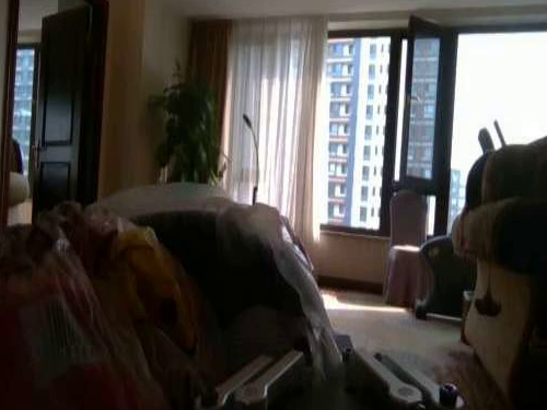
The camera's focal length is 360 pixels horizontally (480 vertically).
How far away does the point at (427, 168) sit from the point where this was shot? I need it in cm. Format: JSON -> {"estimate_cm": 383}
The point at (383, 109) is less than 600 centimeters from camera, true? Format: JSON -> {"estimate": true}
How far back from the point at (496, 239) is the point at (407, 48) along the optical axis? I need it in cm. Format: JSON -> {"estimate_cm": 250}
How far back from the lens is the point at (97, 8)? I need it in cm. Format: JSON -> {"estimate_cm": 373}
